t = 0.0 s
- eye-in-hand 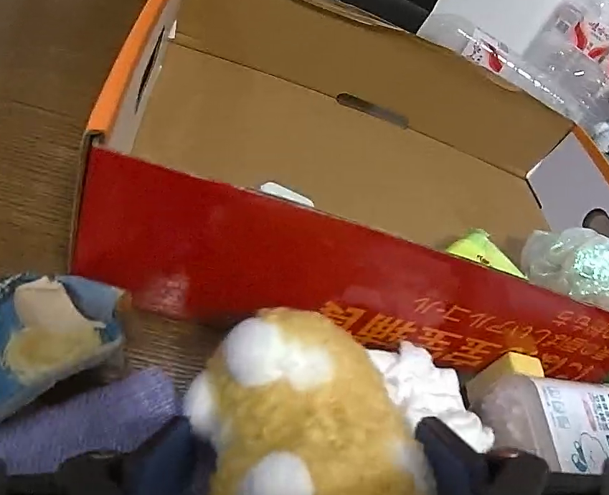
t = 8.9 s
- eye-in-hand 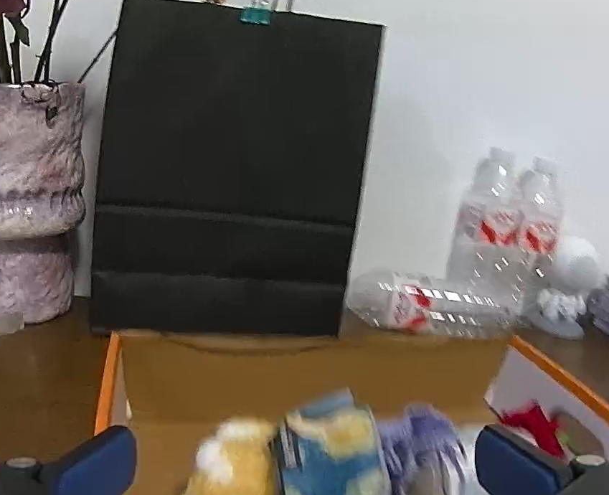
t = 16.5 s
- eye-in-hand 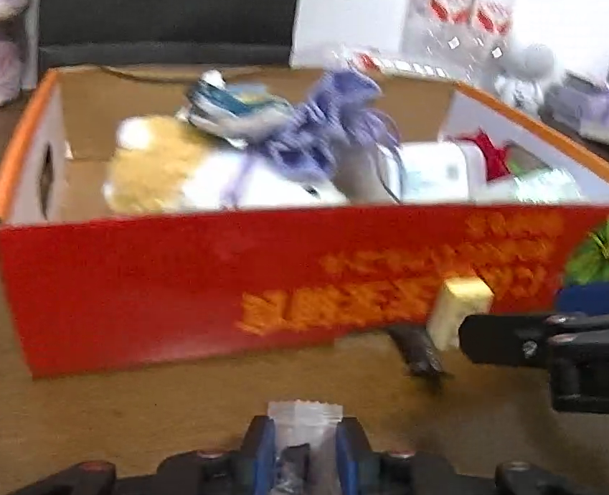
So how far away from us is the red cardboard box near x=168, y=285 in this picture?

0.189 m

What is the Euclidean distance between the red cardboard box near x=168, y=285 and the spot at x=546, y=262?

0.183 m

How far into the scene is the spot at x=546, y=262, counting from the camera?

0.254 m

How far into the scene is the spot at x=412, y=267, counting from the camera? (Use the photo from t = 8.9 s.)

0.696 m

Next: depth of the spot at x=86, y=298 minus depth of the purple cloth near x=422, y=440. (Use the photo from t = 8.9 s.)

0.343 m

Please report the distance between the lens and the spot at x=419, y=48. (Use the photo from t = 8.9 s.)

0.616 m

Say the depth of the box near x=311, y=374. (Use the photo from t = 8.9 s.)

0.401 m

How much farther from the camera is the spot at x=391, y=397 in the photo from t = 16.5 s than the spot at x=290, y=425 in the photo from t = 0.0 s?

0.095 m

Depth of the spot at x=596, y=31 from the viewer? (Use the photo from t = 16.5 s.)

0.722 m

